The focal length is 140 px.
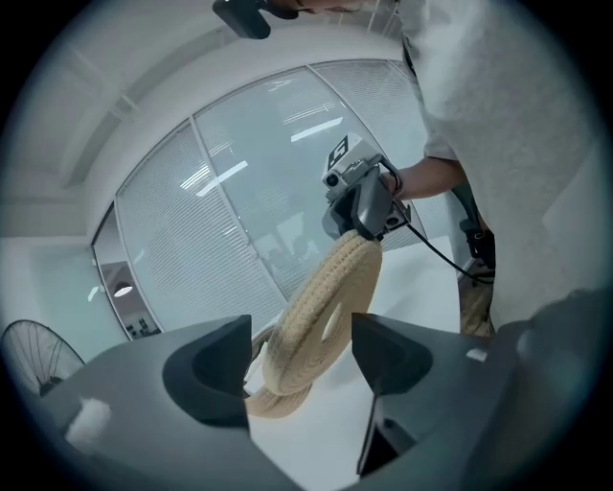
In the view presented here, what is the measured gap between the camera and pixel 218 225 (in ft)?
2.69

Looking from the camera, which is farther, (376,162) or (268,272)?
(268,272)

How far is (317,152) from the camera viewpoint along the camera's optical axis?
2.729 ft

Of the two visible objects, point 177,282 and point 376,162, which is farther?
point 177,282

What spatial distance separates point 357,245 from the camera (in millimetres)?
97

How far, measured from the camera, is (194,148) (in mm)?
784

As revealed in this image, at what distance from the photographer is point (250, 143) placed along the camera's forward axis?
804 mm

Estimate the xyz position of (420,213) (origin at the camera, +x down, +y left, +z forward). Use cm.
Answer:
(-22.6, -82.6, 87.6)

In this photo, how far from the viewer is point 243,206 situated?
0.82 metres

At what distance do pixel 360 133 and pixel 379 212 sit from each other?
1.10m

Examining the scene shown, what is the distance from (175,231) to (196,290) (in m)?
0.43

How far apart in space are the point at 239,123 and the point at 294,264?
1.06 metres

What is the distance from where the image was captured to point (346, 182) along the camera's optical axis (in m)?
0.19

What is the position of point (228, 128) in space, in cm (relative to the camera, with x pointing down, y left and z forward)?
(-81.8, 55.3, 78.7)

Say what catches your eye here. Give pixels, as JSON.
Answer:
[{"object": "lid", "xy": [321, 322]}]

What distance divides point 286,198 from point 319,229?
0.27 m

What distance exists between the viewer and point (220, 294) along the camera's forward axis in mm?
840
